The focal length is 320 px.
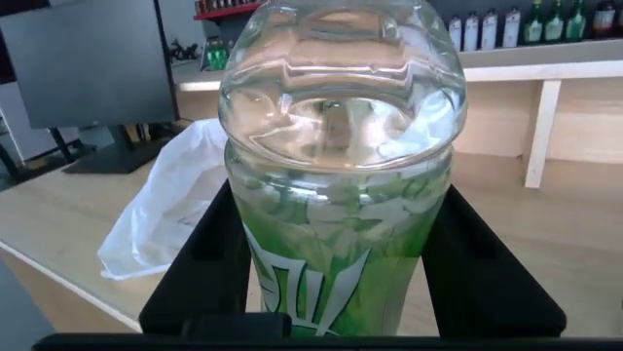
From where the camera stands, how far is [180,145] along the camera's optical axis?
58.2cm

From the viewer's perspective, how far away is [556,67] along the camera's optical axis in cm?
38.1

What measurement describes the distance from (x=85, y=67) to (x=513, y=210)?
974 millimetres

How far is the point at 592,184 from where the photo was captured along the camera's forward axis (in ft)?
1.46

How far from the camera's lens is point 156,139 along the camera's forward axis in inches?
36.90

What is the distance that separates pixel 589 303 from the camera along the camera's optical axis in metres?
0.29

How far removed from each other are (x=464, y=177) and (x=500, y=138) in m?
0.11

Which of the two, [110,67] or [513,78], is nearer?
[513,78]

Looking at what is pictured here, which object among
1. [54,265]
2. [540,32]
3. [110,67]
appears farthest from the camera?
[540,32]

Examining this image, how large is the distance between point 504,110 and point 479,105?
0.128ft

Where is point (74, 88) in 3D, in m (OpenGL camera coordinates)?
(-0.624, 0.231, -0.833)

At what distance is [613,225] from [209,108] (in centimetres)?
85.7

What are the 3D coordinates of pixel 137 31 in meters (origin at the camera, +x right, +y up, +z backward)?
(-0.385, 0.321, -0.703)

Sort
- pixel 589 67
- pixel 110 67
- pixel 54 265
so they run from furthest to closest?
pixel 110 67
pixel 54 265
pixel 589 67

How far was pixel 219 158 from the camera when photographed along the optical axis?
640 mm

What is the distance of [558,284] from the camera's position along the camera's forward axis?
0.32 meters

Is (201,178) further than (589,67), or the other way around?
(201,178)

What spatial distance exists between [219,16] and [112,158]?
1730mm

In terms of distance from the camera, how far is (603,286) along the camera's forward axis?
308mm

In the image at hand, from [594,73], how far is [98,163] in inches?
40.75

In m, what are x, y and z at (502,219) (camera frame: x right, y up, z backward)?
(0.252, -0.058, -0.414)

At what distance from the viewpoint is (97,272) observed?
0.46 metres

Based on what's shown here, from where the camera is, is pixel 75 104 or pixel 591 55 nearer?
pixel 591 55
